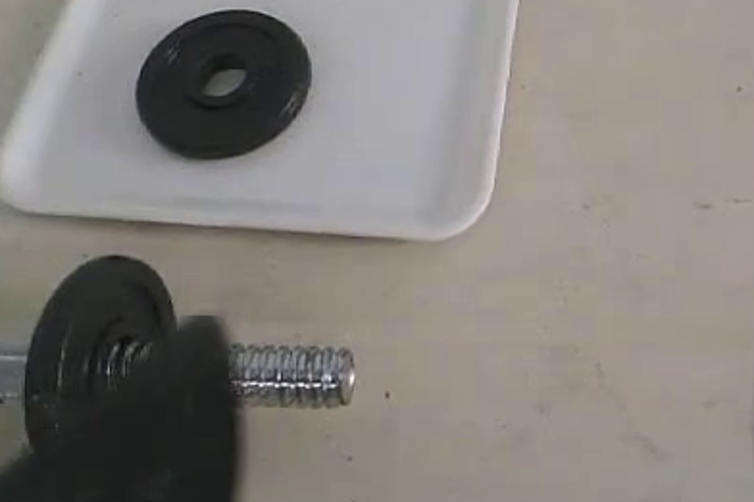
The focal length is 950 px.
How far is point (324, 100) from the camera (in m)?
0.51
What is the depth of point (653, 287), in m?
0.44
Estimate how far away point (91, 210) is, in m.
0.48
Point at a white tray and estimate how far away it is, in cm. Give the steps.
Position in the image: (401, 16)
Endpoints: (40, 61), (504, 92)
Size in the image = √((504 − 40)² + (92 − 61)²) = 465 px
Physical size ≈ 26.0 cm
Distance = focal length × physical size / size in the image = 950 × 26.0 / 465 = 53.1 cm
